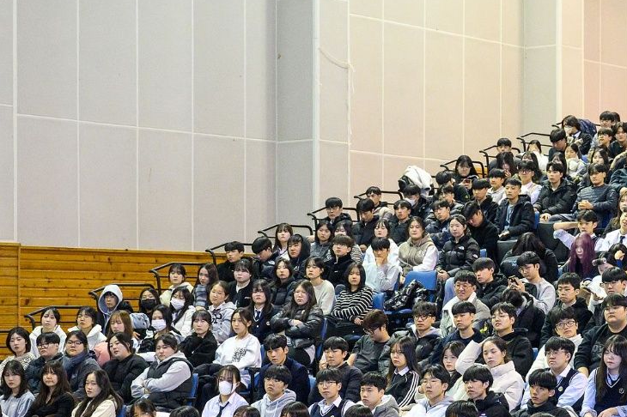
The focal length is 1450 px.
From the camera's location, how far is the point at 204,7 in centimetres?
1804

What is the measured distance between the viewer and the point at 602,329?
10.1 metres

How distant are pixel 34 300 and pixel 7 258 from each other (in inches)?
22.6

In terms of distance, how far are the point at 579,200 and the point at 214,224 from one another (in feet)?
17.5

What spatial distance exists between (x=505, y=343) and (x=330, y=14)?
8.60m

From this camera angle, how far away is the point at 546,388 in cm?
939

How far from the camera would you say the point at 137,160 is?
57.0 feet

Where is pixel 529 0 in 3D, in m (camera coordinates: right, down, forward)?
(3.20, -3.08, 21.50)

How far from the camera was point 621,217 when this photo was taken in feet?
43.4

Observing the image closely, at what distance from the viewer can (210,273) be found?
14807 millimetres

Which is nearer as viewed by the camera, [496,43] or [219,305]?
[219,305]

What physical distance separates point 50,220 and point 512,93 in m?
7.97

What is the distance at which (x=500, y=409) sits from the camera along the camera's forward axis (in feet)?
31.2

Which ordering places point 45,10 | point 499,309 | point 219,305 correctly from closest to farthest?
1. point 499,309
2. point 219,305
3. point 45,10

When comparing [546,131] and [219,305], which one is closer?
[219,305]

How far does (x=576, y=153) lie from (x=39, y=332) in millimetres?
7037

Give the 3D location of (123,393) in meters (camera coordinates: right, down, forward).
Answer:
(-1.63, 1.59, 12.54)

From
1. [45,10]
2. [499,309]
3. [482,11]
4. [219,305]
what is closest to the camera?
[499,309]

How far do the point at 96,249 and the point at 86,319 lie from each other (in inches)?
133

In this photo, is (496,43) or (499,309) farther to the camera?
(496,43)

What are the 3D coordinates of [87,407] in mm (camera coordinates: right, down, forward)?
(-1817, 1610, 11744)

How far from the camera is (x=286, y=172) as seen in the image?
18572 mm

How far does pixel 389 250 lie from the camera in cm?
1420
